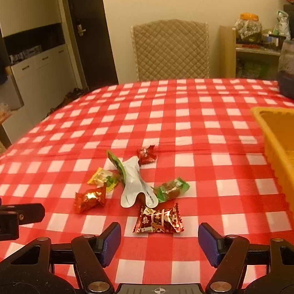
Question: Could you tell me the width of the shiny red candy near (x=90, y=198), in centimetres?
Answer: It measures about 2.4 centimetres.

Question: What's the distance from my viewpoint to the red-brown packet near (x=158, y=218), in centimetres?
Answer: About 21.9 centimetres from the camera.

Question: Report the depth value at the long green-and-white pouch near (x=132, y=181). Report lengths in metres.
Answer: About 0.250 metres.

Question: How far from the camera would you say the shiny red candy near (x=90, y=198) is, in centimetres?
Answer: 24.9 centimetres, roughly.

